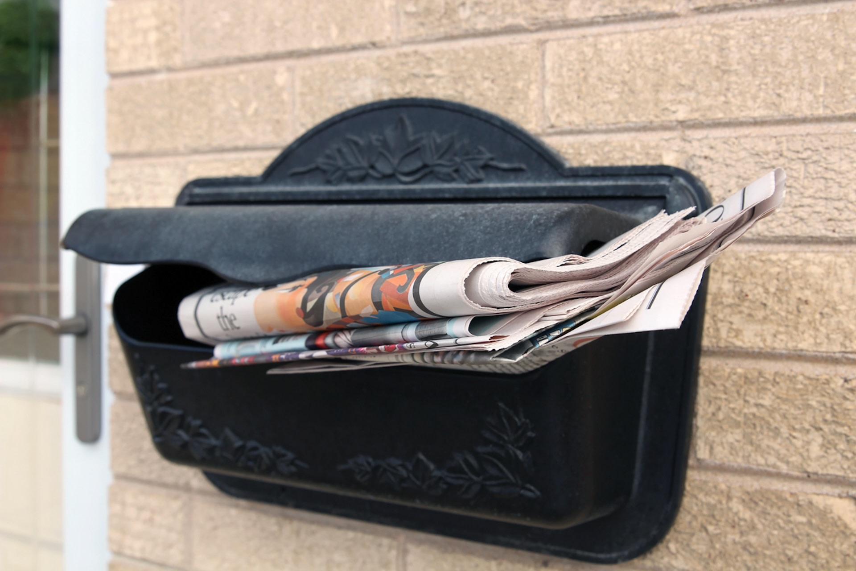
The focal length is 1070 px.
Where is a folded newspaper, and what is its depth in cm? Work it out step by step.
Pixel: (473, 301)
Opposite edges: (187, 366), (777, 207)
Size in the image = √((777 − 187)² + (366 − 207)²) = 611 px
True size ≈ 30.5 cm
Depth = focal length × true size / size in the image = 1070 × 30.5 / 611 = 53.4 cm
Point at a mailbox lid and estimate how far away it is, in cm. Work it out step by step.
Pixel: (342, 235)
Opposite edges: (63, 244), (637, 222)
Size in the image = √((637 − 63)² + (244 − 222)²) = 574 px
True size ≈ 32.8 cm
Depth = focal length × true size / size in the image = 1070 × 32.8 / 574 = 61.1 cm
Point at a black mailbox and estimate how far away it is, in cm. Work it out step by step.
Pixel: (413, 418)
Opposite edges: (75, 228), (685, 428)
Size in the image = √((685 − 75)² + (428 − 228)²) = 642 px
True size ≈ 39.2 cm
Depth = focal length × true size / size in the image = 1070 × 39.2 / 642 = 65.3 cm
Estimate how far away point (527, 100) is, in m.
0.695
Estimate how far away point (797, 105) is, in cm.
62.2
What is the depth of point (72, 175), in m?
0.875
